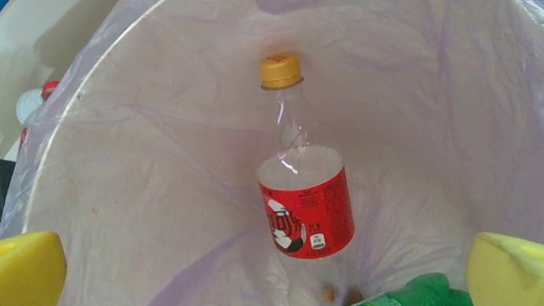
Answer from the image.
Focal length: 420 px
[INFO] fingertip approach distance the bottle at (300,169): 191 mm.
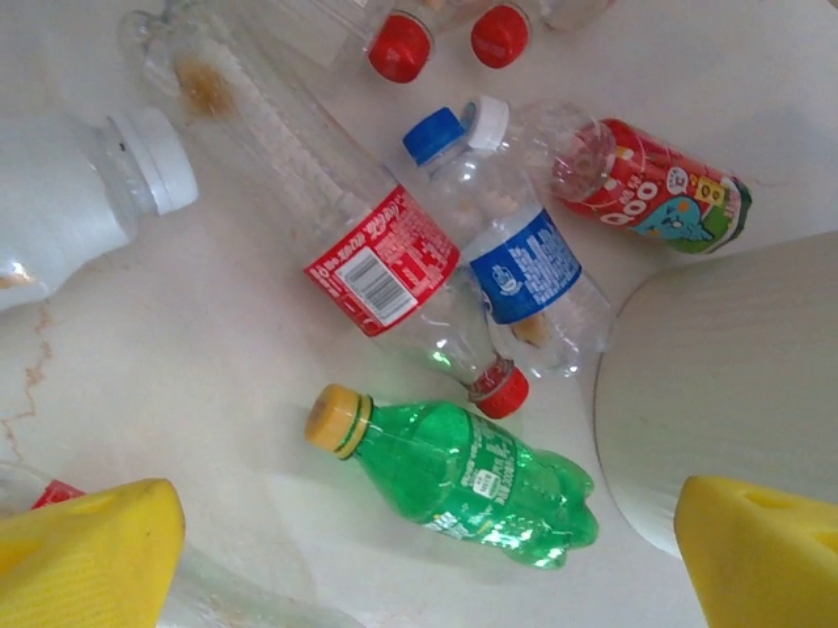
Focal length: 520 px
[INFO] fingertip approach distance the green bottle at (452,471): 109 mm.
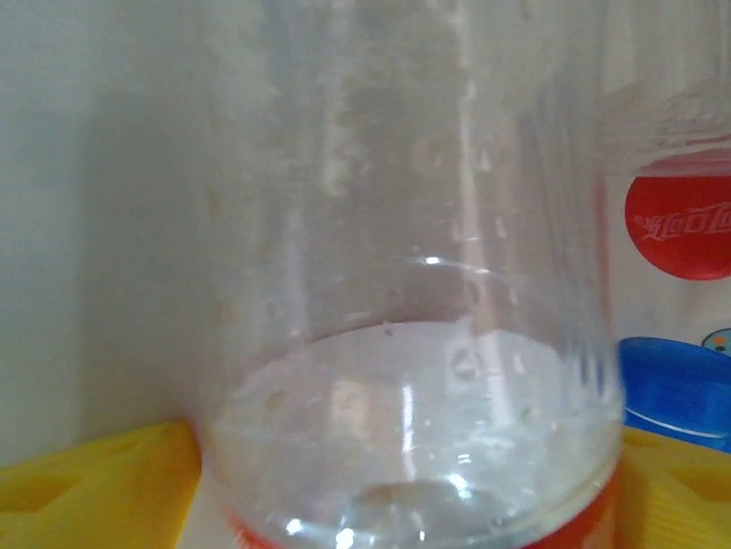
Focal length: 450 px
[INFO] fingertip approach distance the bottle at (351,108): 26 mm.
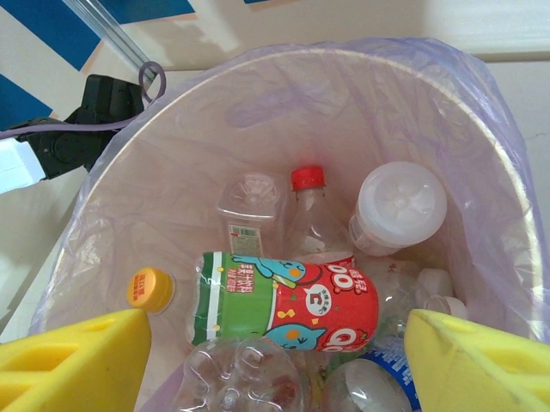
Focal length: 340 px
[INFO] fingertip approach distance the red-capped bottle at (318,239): 183 mm.
